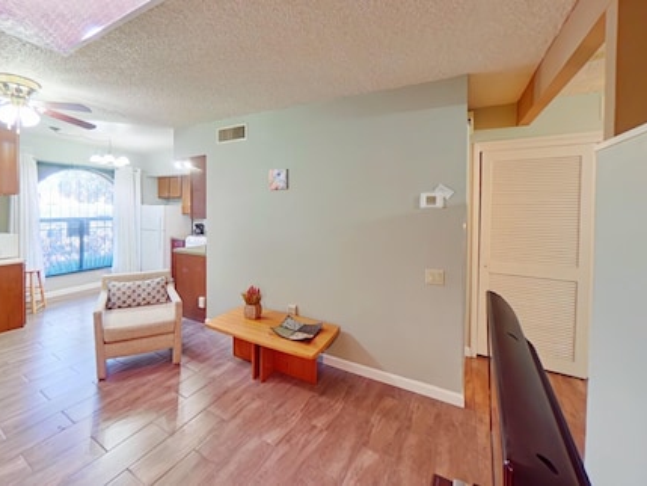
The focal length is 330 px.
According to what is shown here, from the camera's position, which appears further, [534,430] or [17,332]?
[17,332]

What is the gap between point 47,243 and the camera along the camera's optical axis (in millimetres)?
4465

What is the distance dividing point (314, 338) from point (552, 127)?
8.71ft

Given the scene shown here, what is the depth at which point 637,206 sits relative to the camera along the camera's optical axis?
3.23ft

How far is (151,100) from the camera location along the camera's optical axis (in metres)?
2.68

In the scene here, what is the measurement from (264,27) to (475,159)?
2.35 meters

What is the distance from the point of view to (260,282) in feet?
11.0

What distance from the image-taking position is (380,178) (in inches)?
110

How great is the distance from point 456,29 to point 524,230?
6.41 ft

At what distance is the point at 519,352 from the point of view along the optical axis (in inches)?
29.8

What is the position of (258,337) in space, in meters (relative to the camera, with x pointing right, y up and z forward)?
(-0.57, -0.78, 2.63)

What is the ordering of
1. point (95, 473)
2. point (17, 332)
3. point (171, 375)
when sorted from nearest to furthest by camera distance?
1. point (95, 473)
2. point (171, 375)
3. point (17, 332)

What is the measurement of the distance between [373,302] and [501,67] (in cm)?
190

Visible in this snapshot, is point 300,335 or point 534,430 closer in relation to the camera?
point 534,430

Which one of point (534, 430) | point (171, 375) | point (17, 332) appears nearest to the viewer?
point (534, 430)

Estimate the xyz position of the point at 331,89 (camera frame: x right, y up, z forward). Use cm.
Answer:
(2, 124, 271)

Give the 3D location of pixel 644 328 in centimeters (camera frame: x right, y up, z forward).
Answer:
(71, -20, 92)

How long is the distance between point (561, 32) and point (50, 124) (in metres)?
5.04

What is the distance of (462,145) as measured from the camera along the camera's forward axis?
2.58 meters

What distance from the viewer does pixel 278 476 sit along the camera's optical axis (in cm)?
175

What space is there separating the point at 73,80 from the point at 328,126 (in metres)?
2.08

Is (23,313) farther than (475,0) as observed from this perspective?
Yes

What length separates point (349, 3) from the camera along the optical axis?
1.62m
